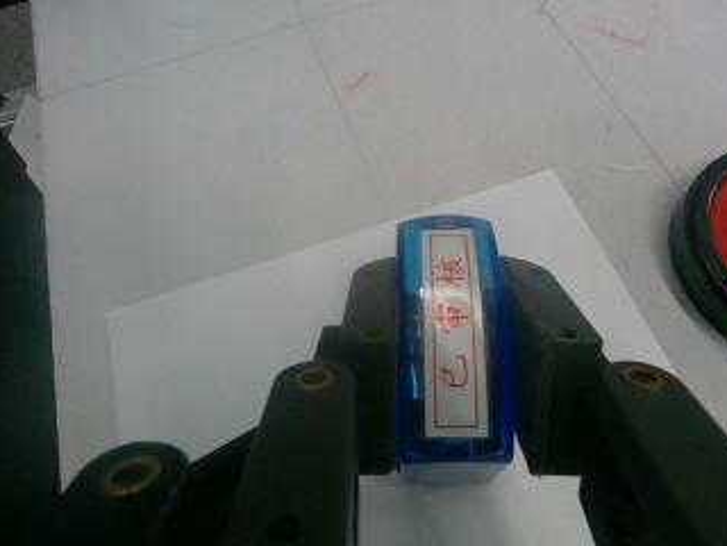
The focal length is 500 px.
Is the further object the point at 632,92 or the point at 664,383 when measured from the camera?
the point at 632,92

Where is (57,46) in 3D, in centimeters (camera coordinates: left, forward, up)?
(12.4, 21.0, 9.2)

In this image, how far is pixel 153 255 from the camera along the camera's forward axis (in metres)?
0.163

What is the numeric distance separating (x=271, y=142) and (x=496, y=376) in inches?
5.14

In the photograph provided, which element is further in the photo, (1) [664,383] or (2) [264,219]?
(2) [264,219]

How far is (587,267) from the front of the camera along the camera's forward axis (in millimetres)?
144

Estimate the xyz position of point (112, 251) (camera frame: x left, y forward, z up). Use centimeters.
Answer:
(8.1, 16.6, 0.7)

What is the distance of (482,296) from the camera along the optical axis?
7.6cm

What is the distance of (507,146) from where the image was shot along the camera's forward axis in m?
0.166

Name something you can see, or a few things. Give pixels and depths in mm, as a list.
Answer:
- blue stamp [457,342]: 73 mm

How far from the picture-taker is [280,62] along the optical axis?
194mm

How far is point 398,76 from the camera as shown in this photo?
185mm

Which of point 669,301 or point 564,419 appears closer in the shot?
point 564,419

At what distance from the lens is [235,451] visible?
68mm

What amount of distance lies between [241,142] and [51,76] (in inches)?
3.50

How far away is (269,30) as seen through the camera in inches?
7.96

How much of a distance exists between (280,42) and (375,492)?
0.169m

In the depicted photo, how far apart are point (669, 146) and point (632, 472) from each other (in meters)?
0.144
